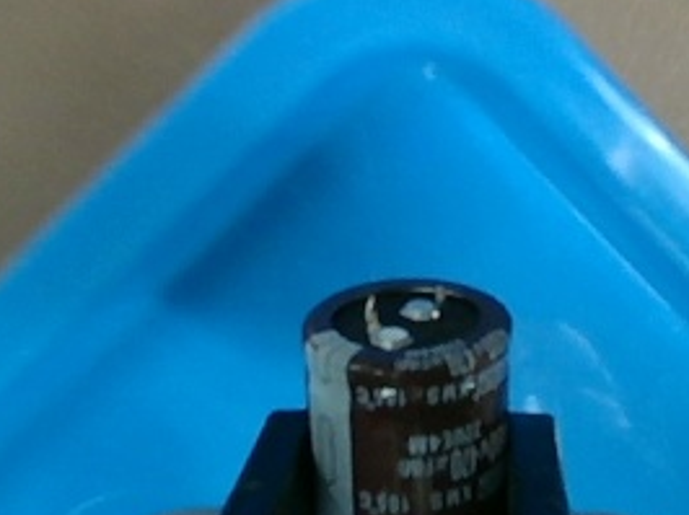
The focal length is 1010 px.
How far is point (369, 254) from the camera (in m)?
0.201
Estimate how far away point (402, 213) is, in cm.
19.9
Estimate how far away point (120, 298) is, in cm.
19.7
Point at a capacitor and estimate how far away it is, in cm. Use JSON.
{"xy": [407, 355], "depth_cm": 13.2}
